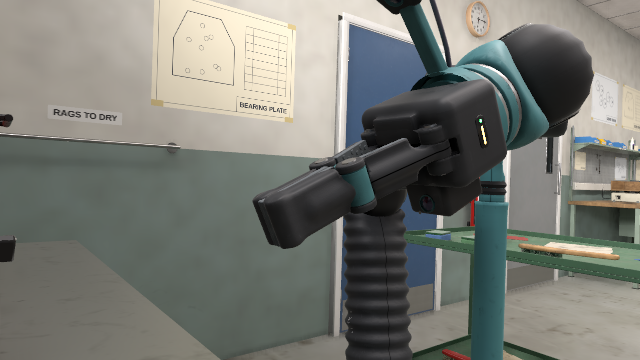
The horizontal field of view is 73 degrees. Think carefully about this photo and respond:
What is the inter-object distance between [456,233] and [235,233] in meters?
1.20

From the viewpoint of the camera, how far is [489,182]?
68.2 centimetres

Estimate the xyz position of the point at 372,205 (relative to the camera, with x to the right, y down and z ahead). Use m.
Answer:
(0.026, 0.013, 0.217)

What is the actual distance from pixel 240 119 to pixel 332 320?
143.6 cm

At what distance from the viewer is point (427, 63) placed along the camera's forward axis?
0.27 meters

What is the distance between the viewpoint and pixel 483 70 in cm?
26.8

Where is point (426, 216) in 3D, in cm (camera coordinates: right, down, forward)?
(82.7, 28.4, 335.8)

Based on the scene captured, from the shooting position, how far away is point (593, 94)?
531.0cm

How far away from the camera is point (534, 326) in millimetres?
3128

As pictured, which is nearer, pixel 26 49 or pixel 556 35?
pixel 556 35

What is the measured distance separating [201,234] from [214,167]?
1.196ft

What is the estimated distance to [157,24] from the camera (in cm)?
214.0

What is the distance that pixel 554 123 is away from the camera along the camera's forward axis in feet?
1.03

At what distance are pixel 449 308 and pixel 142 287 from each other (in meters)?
2.43

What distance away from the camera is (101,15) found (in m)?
1.99

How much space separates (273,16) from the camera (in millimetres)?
2542

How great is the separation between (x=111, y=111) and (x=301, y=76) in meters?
1.12

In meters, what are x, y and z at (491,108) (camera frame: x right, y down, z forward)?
(0.097, -0.040, 0.243)

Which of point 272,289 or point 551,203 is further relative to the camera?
point 551,203

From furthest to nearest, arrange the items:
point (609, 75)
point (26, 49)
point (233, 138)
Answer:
point (609, 75) → point (233, 138) → point (26, 49)

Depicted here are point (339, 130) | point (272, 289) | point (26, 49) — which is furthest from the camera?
point (339, 130)

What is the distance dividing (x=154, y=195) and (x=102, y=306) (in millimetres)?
1751
